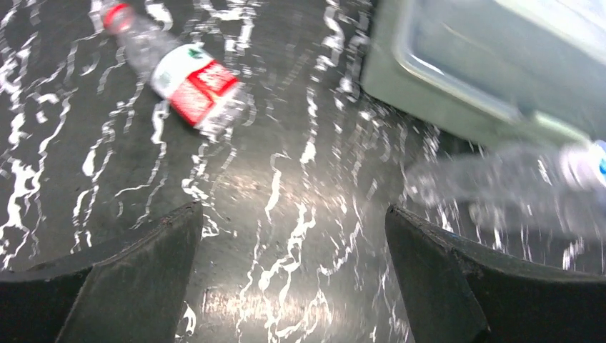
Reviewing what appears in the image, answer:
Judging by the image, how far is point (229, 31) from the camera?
1.243 feet

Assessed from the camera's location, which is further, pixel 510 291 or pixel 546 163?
pixel 546 163

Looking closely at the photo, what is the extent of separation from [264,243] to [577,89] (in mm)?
363

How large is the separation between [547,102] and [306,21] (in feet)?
0.982

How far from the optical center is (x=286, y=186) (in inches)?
14.89

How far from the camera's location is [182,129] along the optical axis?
35.0 cm

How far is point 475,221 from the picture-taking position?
45.8 cm

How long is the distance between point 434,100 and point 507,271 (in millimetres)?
343

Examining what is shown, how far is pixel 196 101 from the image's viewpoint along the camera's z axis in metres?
0.311

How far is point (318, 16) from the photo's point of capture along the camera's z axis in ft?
1.373

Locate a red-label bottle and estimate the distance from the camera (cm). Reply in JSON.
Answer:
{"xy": [194, 82], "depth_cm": 30.7}

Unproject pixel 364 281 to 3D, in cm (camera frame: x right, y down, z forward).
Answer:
(8.6, 13.6, 39.4)

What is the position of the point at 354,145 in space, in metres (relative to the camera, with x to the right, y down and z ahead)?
(0.076, -0.039, 0.412)

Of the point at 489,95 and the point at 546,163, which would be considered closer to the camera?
the point at 546,163

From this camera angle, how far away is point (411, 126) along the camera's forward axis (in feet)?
1.454

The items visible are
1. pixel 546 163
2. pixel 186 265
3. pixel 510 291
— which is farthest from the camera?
pixel 546 163

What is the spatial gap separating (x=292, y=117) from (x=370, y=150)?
4.55 inches

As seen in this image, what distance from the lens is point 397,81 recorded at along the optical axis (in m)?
0.357
